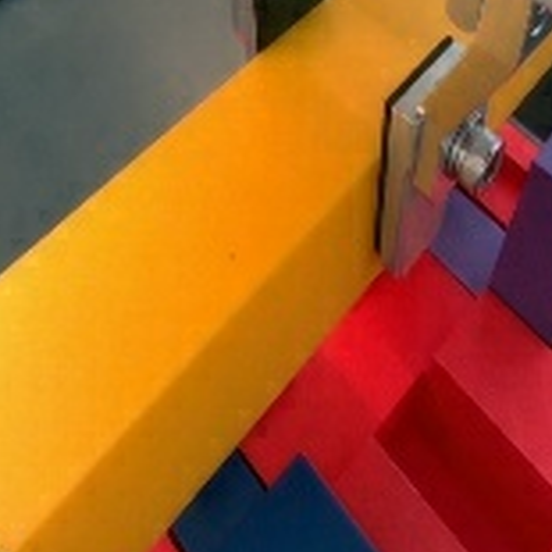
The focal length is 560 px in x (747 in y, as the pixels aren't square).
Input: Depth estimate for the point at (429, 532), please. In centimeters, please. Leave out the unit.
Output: 17.8
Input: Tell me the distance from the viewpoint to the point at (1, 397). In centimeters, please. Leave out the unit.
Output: 9.2
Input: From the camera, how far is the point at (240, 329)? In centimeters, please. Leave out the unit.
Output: 10.3
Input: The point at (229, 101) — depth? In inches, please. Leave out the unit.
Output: 4.9
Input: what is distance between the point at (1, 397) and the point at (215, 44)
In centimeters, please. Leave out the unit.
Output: 30.8
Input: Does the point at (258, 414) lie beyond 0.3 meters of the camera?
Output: no
